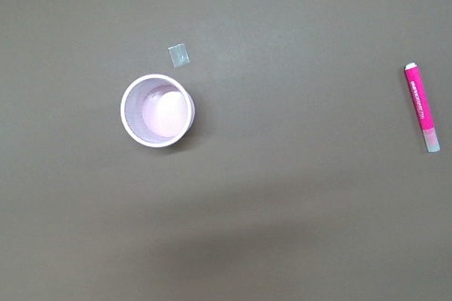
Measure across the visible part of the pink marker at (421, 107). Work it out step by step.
True size ≈ 13.2 cm
Endpoints: (409, 64), (434, 151)
Size in the image = √((434 − 409)² + (151 − 64)²) = 91 px
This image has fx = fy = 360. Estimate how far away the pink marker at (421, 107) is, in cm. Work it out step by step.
Depth = focal length × true size ÷ size in the image = 360 × 13.2 ÷ 91 = 52.2 cm
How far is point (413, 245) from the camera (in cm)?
55.4
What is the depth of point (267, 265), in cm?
57.6
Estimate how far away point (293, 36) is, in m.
0.507
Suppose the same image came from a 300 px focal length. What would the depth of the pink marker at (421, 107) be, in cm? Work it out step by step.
Depth = focal length × true size ÷ size in the image = 300 × 13.2 ÷ 91 = 43.5 cm
